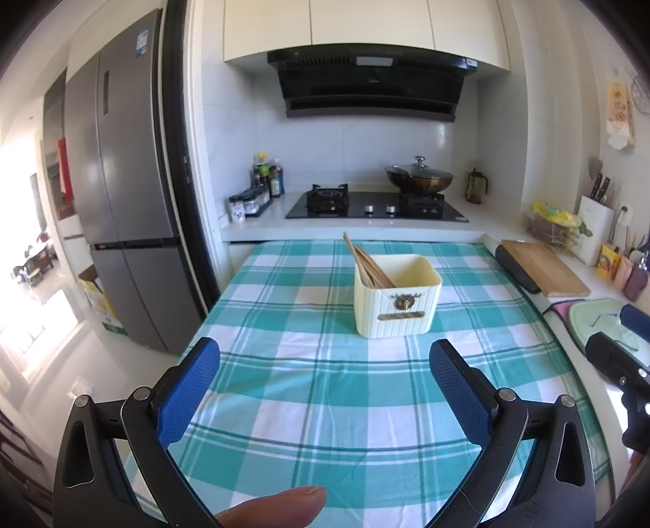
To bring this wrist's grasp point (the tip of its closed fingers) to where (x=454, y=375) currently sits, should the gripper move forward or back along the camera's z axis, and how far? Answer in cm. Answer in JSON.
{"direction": "back", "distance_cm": 4.7}

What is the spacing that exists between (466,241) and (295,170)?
974 millimetres

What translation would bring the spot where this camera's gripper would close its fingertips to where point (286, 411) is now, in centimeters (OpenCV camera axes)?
(-5.9, 19.7, 22.8)

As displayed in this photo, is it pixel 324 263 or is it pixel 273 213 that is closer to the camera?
pixel 324 263

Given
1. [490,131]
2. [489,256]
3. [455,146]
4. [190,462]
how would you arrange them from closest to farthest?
[190,462]
[489,256]
[490,131]
[455,146]

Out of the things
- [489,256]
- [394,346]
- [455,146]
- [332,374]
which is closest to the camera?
[332,374]

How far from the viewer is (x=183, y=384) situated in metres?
0.077

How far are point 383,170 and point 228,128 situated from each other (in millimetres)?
840

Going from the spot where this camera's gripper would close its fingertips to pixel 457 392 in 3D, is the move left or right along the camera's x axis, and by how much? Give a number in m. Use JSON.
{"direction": "right", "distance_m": 0.053}

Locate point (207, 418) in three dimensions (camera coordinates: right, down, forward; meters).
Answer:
(-0.193, 0.250, 0.334)

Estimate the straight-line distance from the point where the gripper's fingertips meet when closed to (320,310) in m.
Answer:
0.458

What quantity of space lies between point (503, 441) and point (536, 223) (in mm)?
1097

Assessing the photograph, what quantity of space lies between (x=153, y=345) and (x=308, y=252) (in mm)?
1313

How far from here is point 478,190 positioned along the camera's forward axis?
1127 millimetres

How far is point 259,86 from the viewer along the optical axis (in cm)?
109.6

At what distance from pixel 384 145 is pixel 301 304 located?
1051 mm

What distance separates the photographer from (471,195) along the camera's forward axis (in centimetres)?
117.7

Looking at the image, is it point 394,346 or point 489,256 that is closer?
point 394,346

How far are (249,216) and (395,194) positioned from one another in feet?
2.492

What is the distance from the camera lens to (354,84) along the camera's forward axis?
93.7cm

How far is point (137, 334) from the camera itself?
4.300 ft

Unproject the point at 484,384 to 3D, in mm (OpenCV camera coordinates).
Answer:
(59, 42, 71)

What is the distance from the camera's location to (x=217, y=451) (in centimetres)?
28.3

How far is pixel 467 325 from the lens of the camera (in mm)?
496

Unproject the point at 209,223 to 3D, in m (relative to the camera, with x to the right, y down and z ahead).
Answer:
(-0.421, -0.166, 0.852)

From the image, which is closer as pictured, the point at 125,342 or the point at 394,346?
the point at 394,346

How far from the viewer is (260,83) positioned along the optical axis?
1.087m
